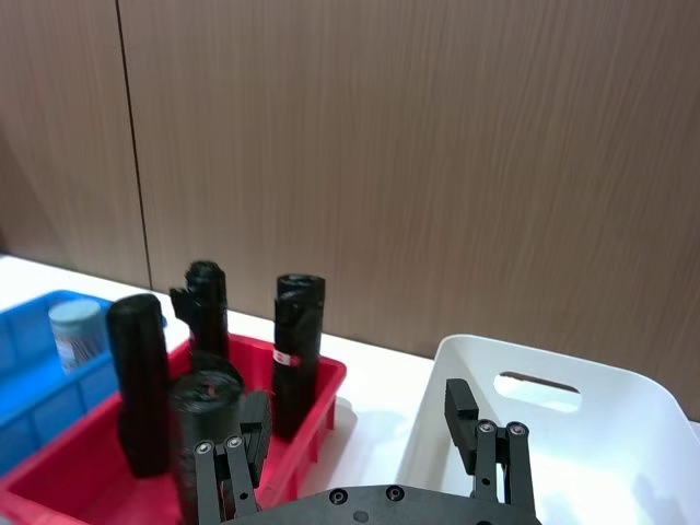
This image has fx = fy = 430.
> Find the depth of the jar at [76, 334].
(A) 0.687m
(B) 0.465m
B
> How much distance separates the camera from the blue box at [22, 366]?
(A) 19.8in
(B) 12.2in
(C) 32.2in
A
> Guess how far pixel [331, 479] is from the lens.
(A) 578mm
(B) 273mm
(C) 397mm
C
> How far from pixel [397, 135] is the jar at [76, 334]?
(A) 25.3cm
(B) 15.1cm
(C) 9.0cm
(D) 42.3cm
D
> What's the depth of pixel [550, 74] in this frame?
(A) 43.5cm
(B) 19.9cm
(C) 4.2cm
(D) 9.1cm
A
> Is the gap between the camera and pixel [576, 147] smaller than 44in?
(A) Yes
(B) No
A
